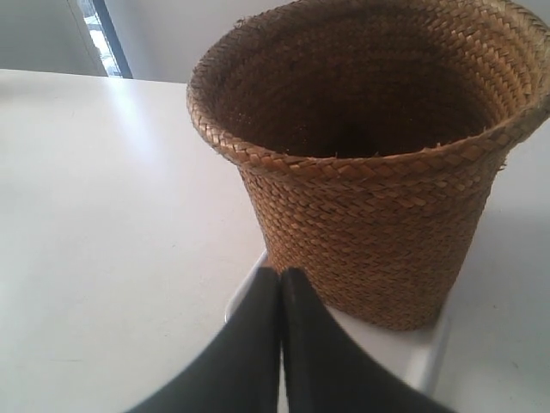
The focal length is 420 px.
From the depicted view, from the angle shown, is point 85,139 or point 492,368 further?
point 85,139

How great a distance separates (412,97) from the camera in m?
0.434

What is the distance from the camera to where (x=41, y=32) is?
50.94 inches

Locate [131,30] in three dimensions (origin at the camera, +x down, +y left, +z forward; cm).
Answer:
(-50.7, 46.2, 138.4)

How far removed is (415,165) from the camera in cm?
21.3

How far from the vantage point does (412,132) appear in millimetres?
454

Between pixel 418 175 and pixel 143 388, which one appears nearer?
pixel 418 175

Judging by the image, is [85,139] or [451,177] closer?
[451,177]

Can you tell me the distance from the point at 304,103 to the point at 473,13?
17.3 centimetres

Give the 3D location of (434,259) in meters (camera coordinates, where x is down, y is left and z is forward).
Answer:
(0.053, -0.117, 0.310)

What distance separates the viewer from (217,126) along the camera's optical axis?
0.895 ft

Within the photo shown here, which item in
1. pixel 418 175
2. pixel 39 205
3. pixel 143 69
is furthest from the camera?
pixel 143 69

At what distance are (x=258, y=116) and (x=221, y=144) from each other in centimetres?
15.7

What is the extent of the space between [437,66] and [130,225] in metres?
0.404

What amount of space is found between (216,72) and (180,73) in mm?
1122

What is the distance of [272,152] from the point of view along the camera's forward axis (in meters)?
0.239

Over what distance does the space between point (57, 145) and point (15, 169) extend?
2.89 inches

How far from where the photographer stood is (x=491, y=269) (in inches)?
16.89

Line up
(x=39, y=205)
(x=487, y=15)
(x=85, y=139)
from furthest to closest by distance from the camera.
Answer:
1. (x=85, y=139)
2. (x=39, y=205)
3. (x=487, y=15)

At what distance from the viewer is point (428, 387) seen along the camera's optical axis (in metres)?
0.349

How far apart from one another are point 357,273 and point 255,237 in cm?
20.1

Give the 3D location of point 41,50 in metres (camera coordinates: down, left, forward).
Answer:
(-0.424, 0.719, 1.327)

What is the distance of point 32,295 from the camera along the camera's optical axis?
0.479 m
